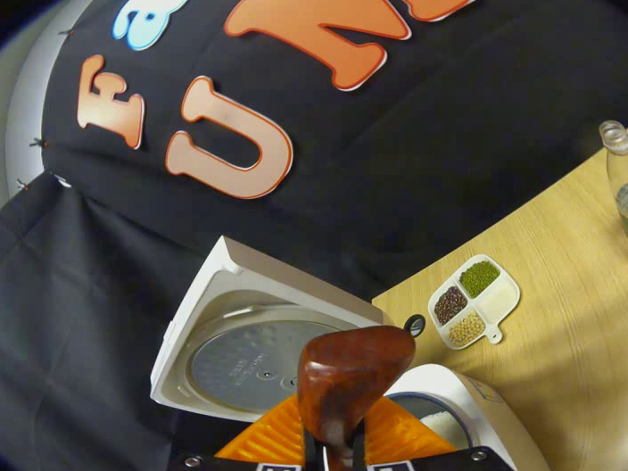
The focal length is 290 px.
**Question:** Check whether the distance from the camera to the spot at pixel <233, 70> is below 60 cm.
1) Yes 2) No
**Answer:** 1

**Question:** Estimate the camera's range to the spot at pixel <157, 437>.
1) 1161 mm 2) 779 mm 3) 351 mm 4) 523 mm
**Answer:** 4

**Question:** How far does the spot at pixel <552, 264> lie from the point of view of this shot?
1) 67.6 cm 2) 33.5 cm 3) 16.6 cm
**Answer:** 2

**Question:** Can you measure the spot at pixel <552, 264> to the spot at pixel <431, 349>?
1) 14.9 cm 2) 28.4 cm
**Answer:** 2

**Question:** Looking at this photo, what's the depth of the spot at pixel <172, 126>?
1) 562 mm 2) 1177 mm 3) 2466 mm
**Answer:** 1

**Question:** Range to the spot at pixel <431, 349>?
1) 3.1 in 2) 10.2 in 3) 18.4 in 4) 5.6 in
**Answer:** 3

